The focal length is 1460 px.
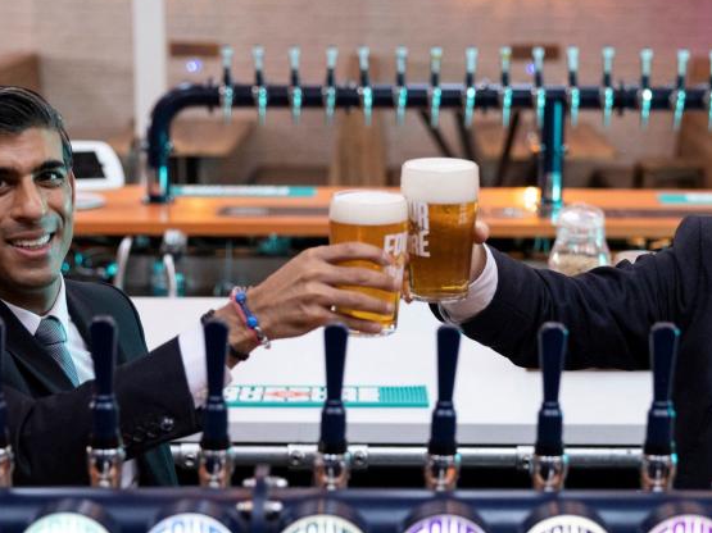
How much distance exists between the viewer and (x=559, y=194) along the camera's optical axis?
18.1 feet

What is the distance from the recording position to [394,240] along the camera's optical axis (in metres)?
1.67

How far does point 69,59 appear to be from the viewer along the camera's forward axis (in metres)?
8.44

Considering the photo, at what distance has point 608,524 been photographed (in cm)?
140

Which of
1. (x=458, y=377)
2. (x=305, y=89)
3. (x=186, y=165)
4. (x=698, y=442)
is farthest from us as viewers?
(x=186, y=165)

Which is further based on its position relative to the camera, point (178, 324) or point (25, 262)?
point (178, 324)

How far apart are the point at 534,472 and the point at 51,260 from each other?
2.84 ft

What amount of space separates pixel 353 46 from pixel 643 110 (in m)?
3.33

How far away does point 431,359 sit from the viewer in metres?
3.26

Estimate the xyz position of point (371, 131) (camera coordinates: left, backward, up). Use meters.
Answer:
(-0.09, -8.47, 0.78)

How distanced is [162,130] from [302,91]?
2.01 ft

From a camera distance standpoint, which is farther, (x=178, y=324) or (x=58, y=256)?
(x=178, y=324)

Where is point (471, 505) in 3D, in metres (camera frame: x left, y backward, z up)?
(-0.11, -1.43, -0.23)

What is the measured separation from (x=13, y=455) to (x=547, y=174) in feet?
13.4

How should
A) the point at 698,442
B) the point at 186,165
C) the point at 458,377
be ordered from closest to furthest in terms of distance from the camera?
the point at 698,442 < the point at 458,377 < the point at 186,165

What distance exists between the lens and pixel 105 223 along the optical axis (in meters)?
5.17

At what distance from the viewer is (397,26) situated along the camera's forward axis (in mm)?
8336

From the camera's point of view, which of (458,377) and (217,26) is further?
(217,26)

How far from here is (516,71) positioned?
8.46 meters

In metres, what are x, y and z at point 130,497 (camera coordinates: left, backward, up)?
(0.22, -1.44, -0.23)

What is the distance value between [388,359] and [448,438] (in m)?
1.79

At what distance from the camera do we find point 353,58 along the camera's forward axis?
8393 millimetres

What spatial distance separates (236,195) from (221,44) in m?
2.74
